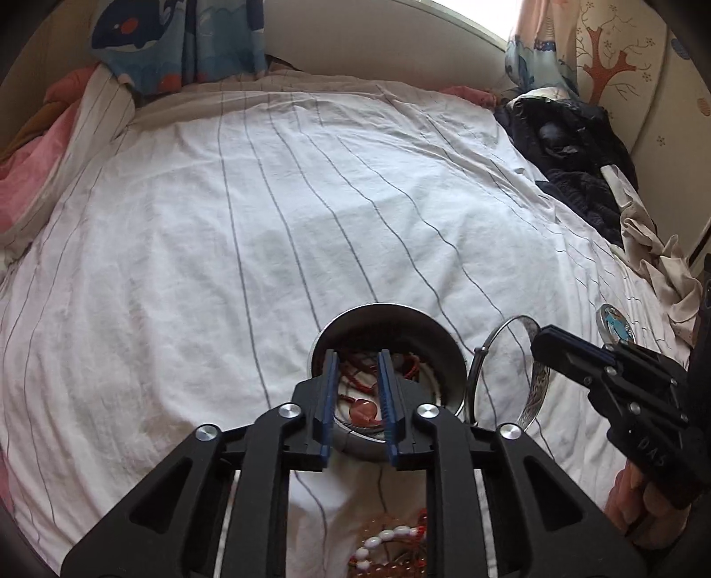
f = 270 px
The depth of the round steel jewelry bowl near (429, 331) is 181 millimetres.
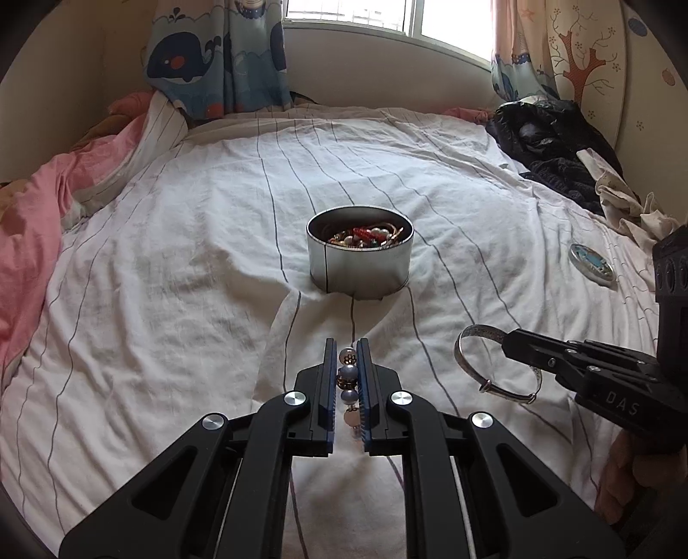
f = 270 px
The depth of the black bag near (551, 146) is 533 millimetres.
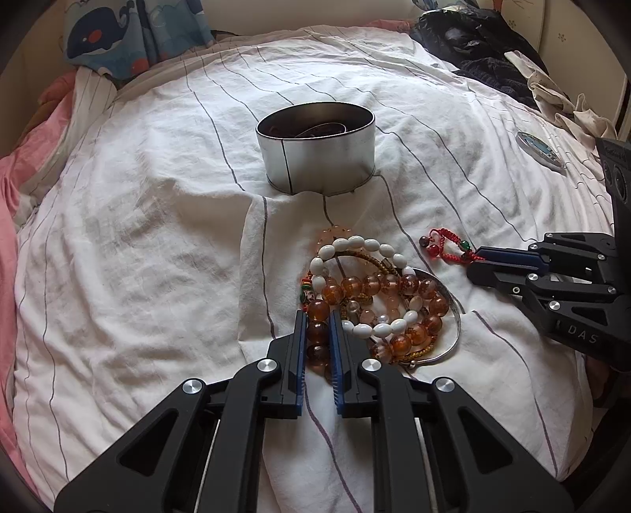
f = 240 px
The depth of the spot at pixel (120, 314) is 115 millimetres.
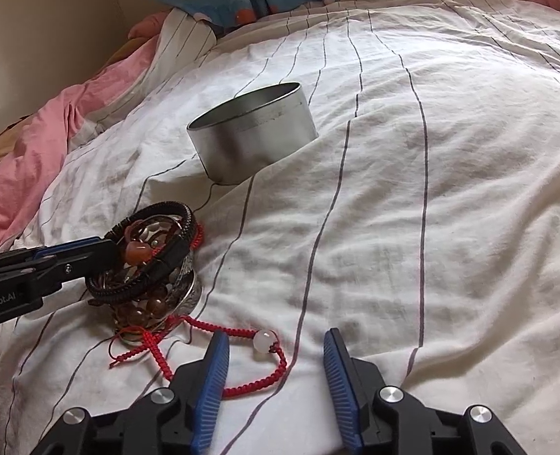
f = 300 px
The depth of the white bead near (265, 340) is 124 millimetres.
